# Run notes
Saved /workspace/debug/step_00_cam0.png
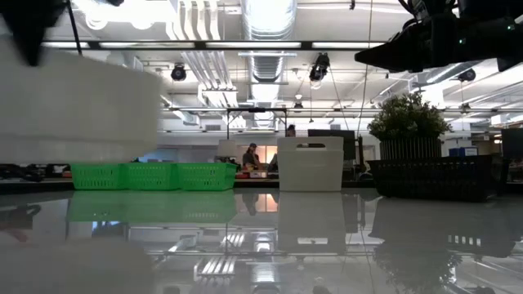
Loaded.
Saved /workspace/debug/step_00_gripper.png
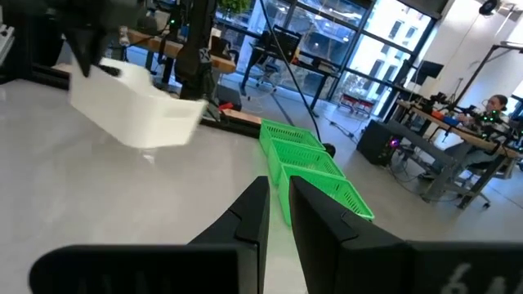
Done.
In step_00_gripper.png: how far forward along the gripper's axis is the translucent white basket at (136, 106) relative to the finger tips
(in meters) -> 0.271
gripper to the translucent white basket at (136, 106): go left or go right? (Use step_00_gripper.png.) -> left
